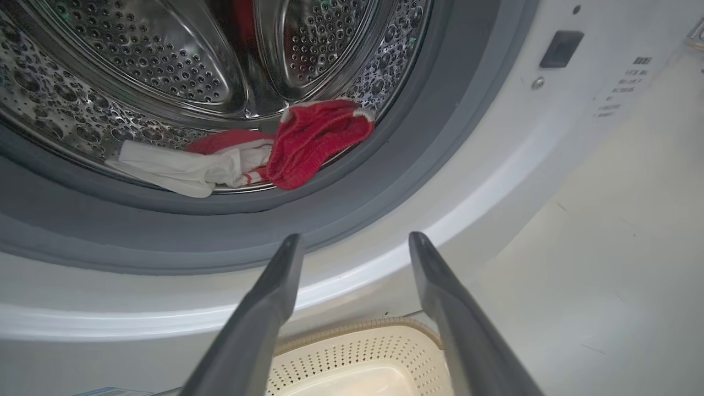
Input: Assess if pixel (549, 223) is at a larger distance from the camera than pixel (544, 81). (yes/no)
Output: Yes
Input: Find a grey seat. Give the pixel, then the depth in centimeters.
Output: I don't see a grey seat.
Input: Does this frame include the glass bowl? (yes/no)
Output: No
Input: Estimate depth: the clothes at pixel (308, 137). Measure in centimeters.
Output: Roughly 21.8 centimetres.
